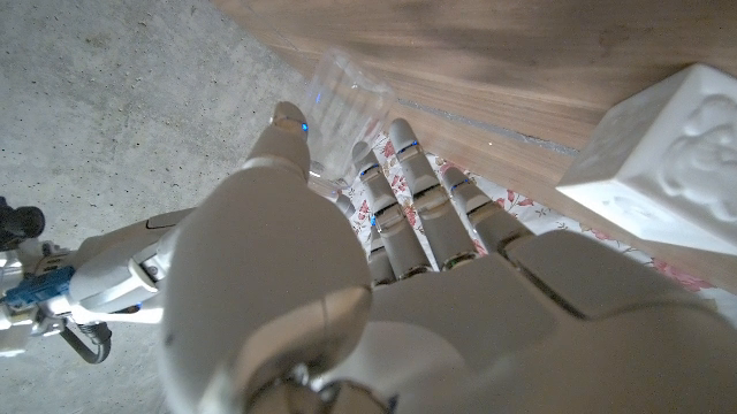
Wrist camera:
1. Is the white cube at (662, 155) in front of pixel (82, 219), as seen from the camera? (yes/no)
yes
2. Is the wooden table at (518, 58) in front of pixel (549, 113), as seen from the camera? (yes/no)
yes
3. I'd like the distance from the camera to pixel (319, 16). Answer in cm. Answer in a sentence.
The z-distance from the camera to pixel (319, 16) is 28.1 centimetres.
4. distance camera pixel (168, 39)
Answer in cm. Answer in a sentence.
From the lens, pixel (168, 39) is about 54.2 centimetres away.
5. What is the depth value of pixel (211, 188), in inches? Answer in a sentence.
Relative to the camera, pixel (211, 188) sits at a depth of 28.4 inches.
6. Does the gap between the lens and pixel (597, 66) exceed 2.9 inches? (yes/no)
yes
